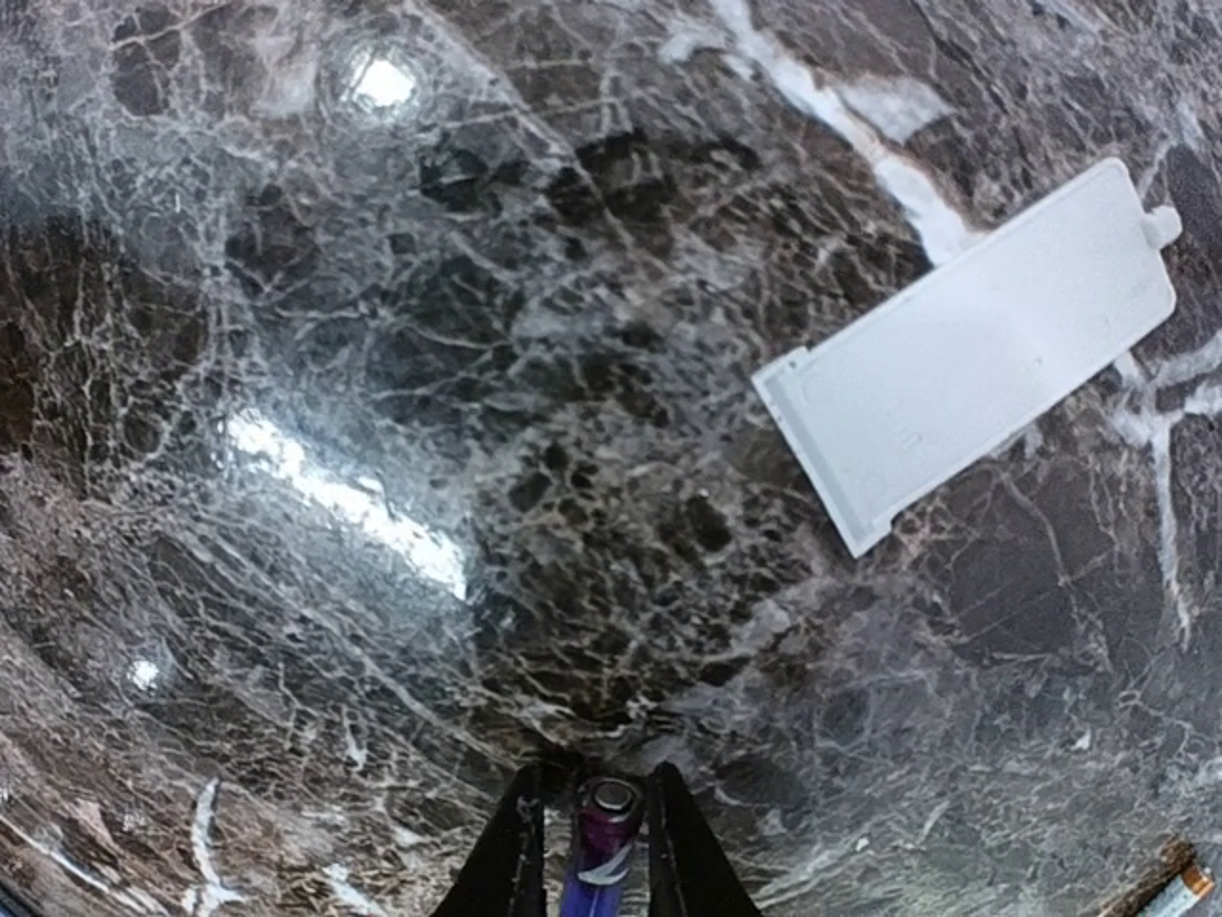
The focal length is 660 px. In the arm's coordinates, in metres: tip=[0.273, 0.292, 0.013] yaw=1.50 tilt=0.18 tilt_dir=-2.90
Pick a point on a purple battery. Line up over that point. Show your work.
Purple battery: at (608, 803)
Spot straight below the gripper: (596, 784)
Offset right in the picture: about 0.002 m
Offset up in the picture: about 0.002 m
Picture right, in the arm's axes = (cos(yaw), sin(yaw)) = (cos(1.50), sin(1.50)) = (0.071, 0.997)
Picture up, in the arm's axes = (-sin(yaw), cos(yaw)) = (-0.997, 0.071)
Move = offset right * picture right + offset up * picture up = 0.002 * (0.071, 0.997) + 0.002 * (-0.997, 0.071) = (-0.002, 0.002) m
New position = tip + move = (0.273, 0.292) + (-0.002, 0.002) = (0.271, 0.294) m
Distance to move = sqrt((-0.002)^2 + 0.002^2) = 0.003 m
Already lined up (within 0.02 m)? 0.003 < 0.02, so yes
